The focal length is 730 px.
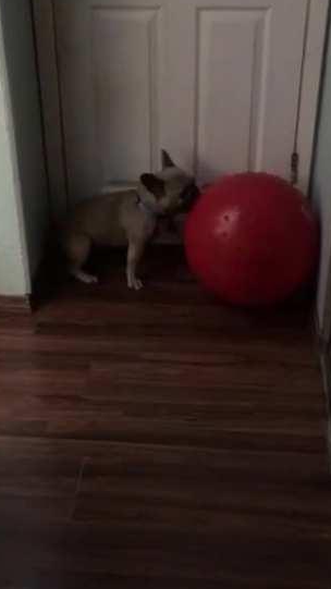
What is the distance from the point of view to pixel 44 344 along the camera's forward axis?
7.41ft

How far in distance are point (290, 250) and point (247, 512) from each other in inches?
31.4

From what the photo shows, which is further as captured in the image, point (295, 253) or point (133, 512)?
point (295, 253)

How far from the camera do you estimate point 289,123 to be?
7.98ft

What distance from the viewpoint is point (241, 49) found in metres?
2.33

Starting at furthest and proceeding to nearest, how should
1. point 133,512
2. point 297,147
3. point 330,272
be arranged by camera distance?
point 297,147
point 330,272
point 133,512

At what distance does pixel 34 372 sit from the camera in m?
2.15

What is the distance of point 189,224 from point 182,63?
0.54m

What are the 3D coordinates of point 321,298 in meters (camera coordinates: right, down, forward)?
(0.46, 0.01, 2.17)

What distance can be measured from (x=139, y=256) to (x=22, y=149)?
55 centimetres

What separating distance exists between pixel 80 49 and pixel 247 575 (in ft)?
5.53

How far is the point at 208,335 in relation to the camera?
7.50ft

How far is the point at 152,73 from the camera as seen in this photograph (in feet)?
7.92

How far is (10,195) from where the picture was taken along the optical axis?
2.22m

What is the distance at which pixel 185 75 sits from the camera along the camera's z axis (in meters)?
2.39

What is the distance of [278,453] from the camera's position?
6.08 ft

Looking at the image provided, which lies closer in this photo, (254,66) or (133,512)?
(133,512)

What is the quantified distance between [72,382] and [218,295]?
0.57 meters

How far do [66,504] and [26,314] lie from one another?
827mm

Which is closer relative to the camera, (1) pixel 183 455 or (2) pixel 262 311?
(1) pixel 183 455

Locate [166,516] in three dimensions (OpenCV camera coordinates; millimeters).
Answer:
(1, 511, 1691)

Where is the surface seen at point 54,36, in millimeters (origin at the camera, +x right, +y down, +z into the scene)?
(-358, -836, 2358)

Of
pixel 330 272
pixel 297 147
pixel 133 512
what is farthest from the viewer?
pixel 297 147
